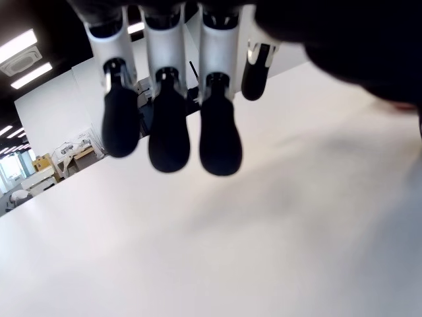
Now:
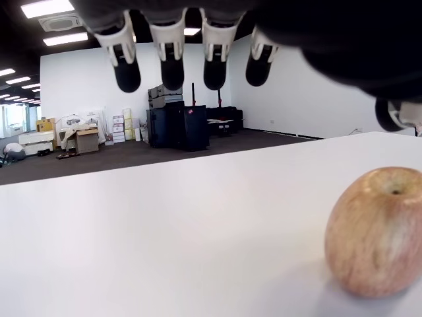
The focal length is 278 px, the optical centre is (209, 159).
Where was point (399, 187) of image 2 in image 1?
out of view
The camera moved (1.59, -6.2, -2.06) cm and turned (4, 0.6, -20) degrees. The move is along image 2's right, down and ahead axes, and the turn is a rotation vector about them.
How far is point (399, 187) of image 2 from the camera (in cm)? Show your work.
Match in image 1: out of view, so can't triangulate
Depth by eye ≈ 12.0 cm
